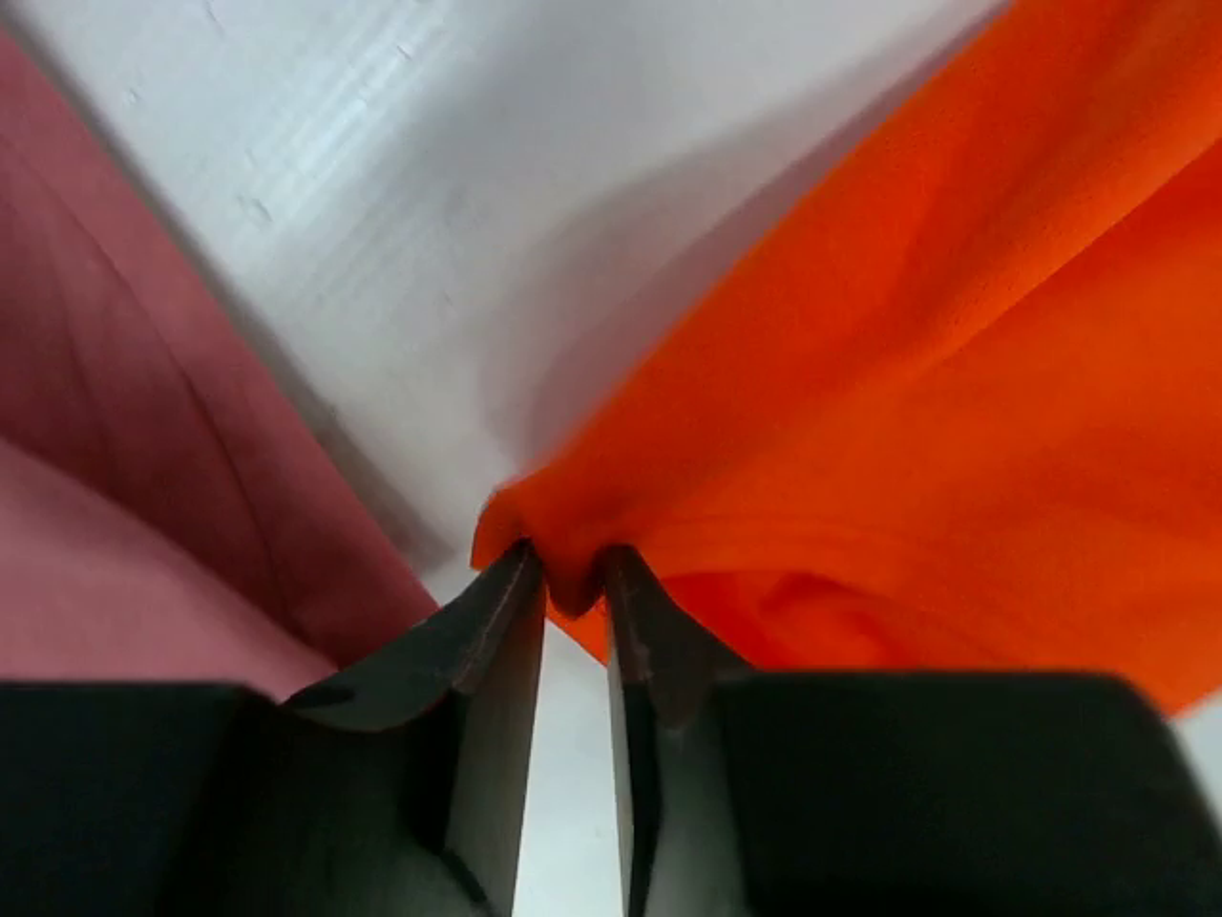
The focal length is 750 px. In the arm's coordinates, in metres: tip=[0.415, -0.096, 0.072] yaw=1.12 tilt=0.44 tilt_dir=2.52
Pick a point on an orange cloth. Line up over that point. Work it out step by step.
Orange cloth: at (927, 440)
Spot straight below the gripper: (574, 549)
Offset right in the picture ≈ 0.081 m
Offset up in the picture ≈ 0.014 m
Picture right, in the arm's axes = (cos(yaw), sin(yaw)) = (cos(1.12), sin(1.12)) = (0.436, 0.900)
Picture up, in the arm's axes = (-sin(yaw), cos(yaw)) = (-0.900, 0.436)
Move = offset right × picture right + offset up × picture up = 0.081 × (0.436, 0.900) + 0.014 × (-0.900, 0.436) = (0.023, 0.079) m
Target = tip + move = (0.415, -0.096) + (0.023, 0.079) = (0.438, -0.017) m
Length of the move = √(0.023² + 0.079²) = 0.082 m
Lined up to begin with (within 0.02 m)? 0.082 ≥ 0.02, so no
